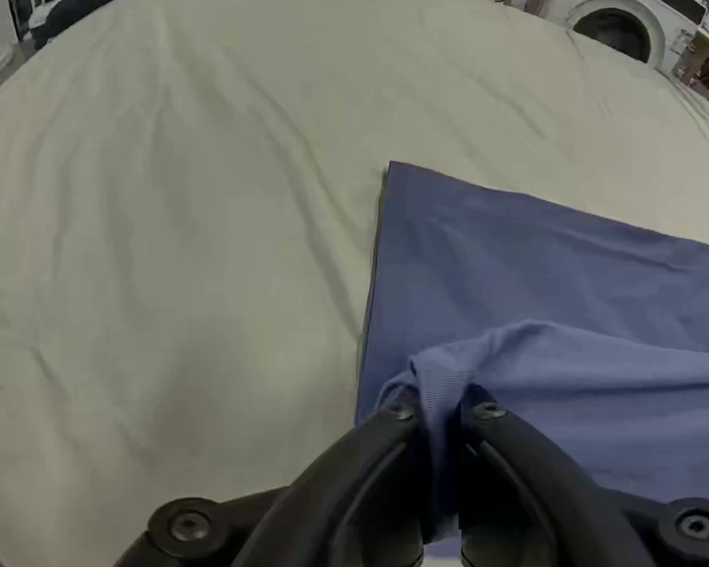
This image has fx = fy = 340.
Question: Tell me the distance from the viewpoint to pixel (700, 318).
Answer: 0.194 m

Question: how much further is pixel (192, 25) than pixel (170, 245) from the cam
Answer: 0.150 m

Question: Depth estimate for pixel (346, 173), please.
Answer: 0.247 m

